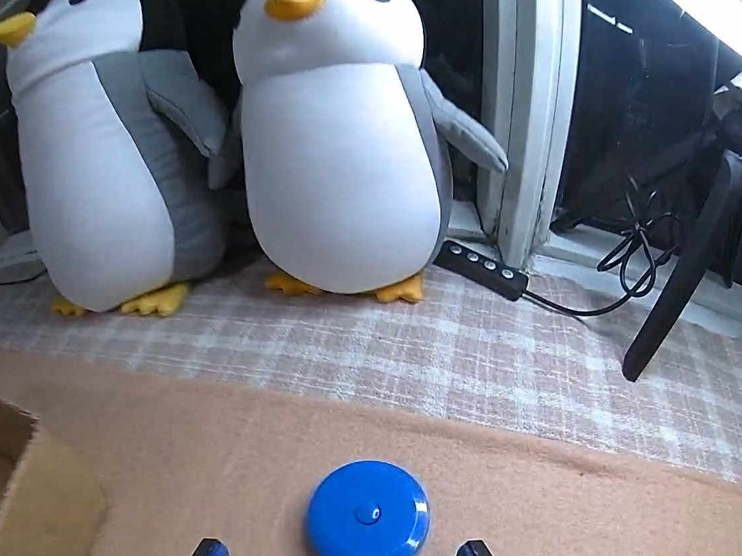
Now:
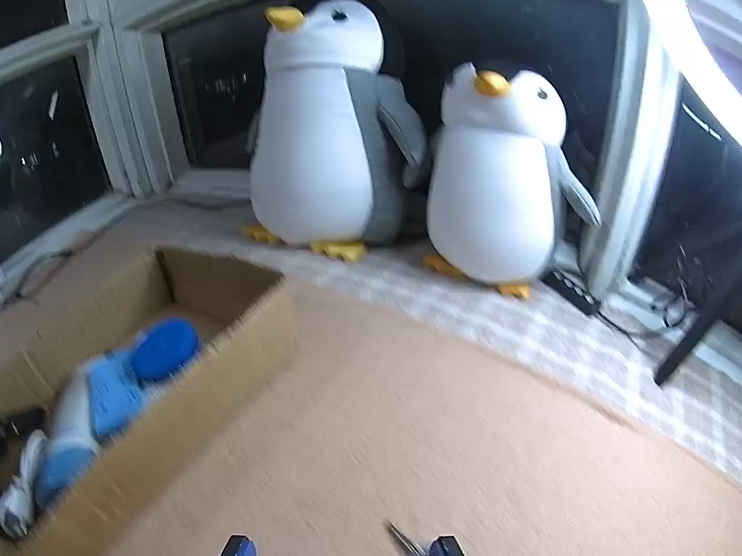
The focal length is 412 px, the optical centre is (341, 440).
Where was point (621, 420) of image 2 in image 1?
[597, 469]
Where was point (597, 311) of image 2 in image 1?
[524, 291]
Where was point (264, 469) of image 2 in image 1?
out of view
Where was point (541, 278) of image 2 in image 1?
[433, 261]
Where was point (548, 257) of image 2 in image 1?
[440, 233]
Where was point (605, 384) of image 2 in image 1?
[562, 410]
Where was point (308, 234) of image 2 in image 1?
[109, 294]
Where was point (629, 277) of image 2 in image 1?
[554, 226]
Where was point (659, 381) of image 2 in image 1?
[633, 376]
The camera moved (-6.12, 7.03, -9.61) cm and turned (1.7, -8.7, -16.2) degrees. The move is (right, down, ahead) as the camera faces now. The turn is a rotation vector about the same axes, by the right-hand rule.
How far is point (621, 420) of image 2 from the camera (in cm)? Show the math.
In image 1: (597, 469)
Lens distortion: too large to triangulate
Estimated depth ≈ 24.9 cm
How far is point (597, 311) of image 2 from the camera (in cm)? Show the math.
In image 1: (524, 291)
Lens distortion: too large to triangulate
Estimated depth ≈ 31.9 cm
